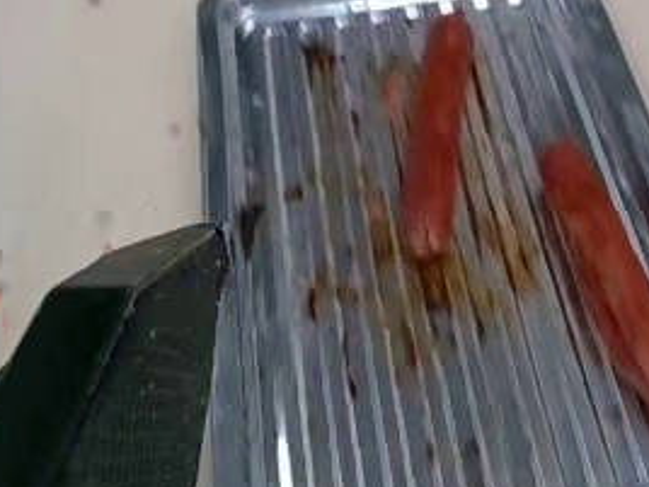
### Tell me how far into the scene the spot at pixel column 56, row 451 sits, measured from the camera.
(A) 0.11 meters (B) 0.07 meters
(B)

### Estimate the distance that separates the spot at pixel column 437, row 102 and the spot at pixel column 177, row 316.
(A) 0.34 meters (B) 0.22 meters
(B)

### How far is it from the spot at pixel column 216, row 134 over to the spot at pixel column 56, row 451?
(A) 0.43 meters (B) 0.25 meters (C) 1.32 meters (D) 0.75 meters
(B)

### The spot at pixel column 177, row 316 or the spot at pixel column 216, row 134: which one is nearer the camera?
(A) the spot at pixel column 216, row 134 (B) the spot at pixel column 177, row 316
(B)

